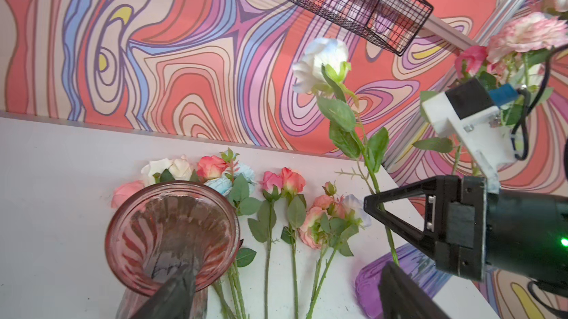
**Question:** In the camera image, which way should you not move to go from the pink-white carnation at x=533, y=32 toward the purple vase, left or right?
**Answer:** Right

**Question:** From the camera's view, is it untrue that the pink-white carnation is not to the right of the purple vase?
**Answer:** Yes

